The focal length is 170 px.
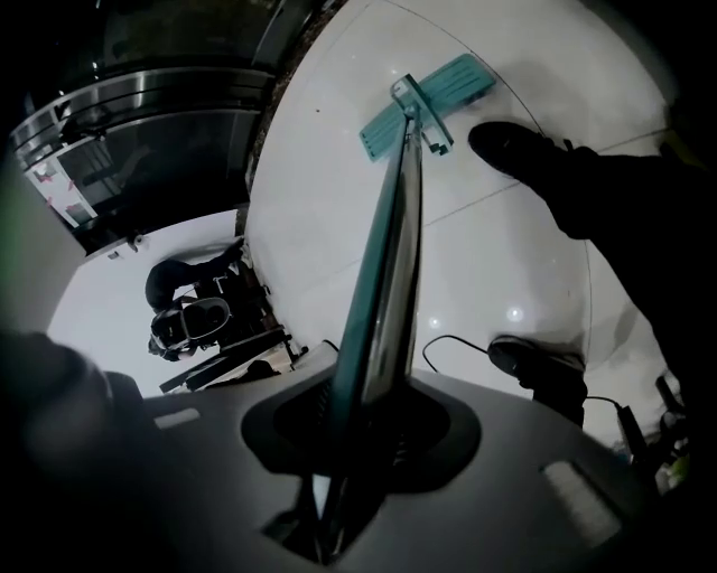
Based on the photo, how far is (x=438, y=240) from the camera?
0.411 meters

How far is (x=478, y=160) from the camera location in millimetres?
281

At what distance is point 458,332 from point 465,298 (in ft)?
0.384

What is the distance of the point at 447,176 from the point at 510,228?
7.46 inches

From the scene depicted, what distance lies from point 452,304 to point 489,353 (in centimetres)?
18.1

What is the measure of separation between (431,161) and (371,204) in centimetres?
21.5

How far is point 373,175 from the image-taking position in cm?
45.1

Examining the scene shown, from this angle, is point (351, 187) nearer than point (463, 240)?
No

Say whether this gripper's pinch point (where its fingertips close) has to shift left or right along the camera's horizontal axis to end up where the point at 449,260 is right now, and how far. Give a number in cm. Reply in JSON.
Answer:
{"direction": "right", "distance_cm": 24.2}

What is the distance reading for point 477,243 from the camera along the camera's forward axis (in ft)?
1.158

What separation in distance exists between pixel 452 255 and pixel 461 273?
2.08 inches

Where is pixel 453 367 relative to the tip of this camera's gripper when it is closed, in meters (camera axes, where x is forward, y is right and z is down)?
(0.400, 0.327, 0.227)

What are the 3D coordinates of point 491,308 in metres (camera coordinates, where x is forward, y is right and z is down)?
(0.375, 0.342, 0.057)

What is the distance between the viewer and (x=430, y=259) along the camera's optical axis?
443 mm

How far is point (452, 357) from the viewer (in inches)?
19.63

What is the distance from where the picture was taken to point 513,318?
0.341 m

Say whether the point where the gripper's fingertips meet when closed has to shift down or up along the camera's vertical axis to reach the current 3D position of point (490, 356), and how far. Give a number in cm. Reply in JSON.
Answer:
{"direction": "down", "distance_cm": 14.8}

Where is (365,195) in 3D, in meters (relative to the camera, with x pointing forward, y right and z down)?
(0.497, 0.018, -0.289)

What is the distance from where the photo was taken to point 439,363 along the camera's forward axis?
21.21 inches

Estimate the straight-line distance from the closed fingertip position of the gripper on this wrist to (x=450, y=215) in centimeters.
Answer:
41.6

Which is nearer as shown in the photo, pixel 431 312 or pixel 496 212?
pixel 496 212

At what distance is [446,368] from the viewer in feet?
1.726

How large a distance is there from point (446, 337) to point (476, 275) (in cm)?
22.1

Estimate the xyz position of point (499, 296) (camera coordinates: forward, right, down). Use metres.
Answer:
(0.354, 0.348, 0.024)
